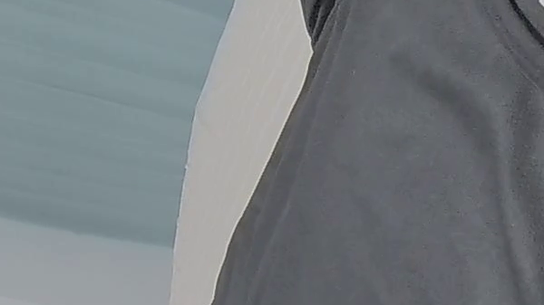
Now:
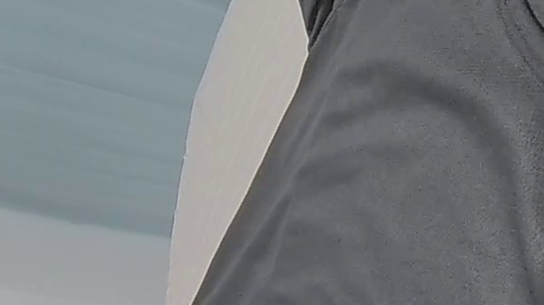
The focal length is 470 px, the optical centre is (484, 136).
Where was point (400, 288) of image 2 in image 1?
[395, 269]
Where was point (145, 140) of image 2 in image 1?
[147, 150]
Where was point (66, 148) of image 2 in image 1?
[69, 159]
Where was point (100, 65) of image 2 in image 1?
[101, 76]
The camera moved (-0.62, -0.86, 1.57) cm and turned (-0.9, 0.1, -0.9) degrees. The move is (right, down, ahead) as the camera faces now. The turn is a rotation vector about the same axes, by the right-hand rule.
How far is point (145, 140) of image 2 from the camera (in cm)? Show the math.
Same point in image 1: (147, 150)
Lens distortion: too large to triangulate
Estimated depth ~ 185.5 cm
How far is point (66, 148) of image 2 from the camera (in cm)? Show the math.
Same point in image 1: (69, 159)
Lens distortion: too large to triangulate
Estimated depth ~ 170.7 cm
